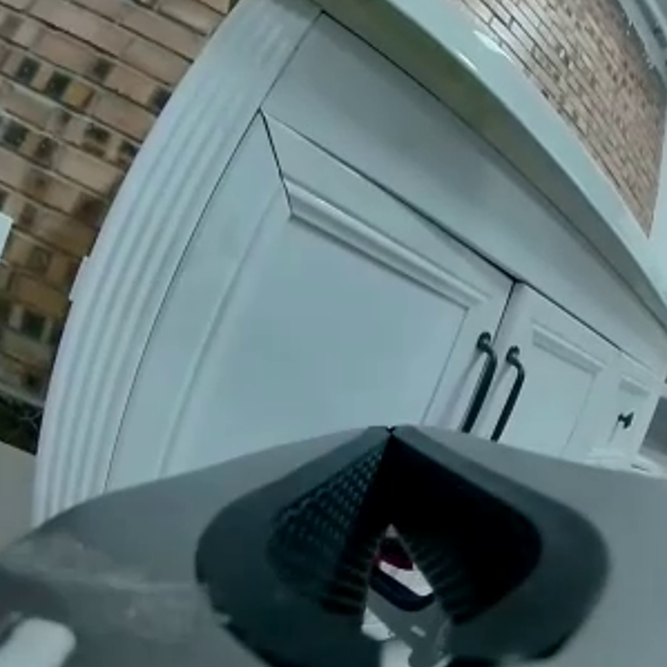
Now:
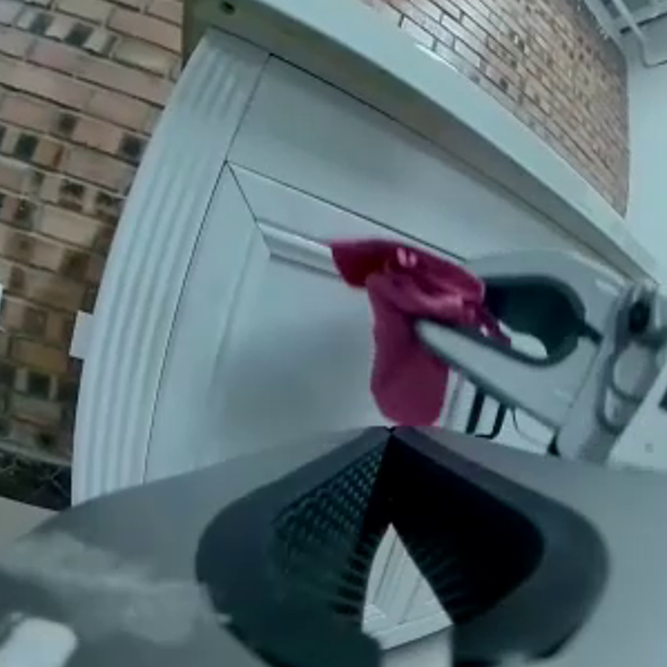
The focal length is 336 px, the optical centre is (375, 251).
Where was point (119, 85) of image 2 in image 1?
[159, 38]
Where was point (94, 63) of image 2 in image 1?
[138, 12]
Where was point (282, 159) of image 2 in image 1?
[318, 118]
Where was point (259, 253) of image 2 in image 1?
[279, 210]
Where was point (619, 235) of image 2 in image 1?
[645, 261]
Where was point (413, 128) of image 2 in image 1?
[457, 111]
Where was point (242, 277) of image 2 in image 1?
[256, 234]
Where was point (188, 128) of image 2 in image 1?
[225, 69]
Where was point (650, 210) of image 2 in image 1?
out of view
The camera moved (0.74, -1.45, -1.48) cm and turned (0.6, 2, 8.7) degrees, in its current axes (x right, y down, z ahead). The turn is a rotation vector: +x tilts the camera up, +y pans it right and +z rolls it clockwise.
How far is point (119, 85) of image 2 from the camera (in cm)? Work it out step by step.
Match in image 1: (159, 38)
Lens distortion: too large to triangulate
Estimated depth ≈ 52.0 cm
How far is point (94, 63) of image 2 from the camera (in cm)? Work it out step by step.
Match in image 1: (138, 12)
Lens distortion: too large to triangulate
Estimated depth ≈ 49.1 cm
